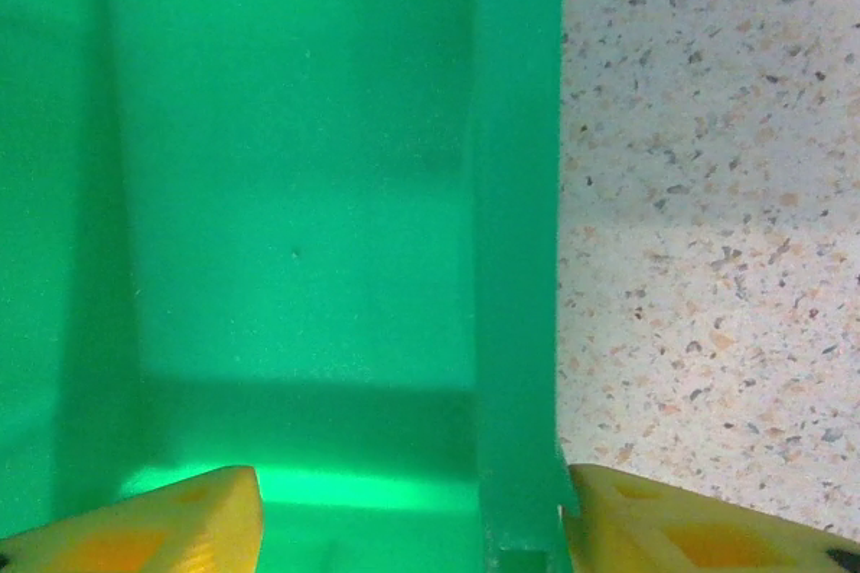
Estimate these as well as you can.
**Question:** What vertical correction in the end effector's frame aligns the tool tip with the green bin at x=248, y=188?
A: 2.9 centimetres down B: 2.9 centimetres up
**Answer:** B

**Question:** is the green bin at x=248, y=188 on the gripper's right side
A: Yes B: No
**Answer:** B

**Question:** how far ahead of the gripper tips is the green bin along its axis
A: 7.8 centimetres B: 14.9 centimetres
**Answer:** A

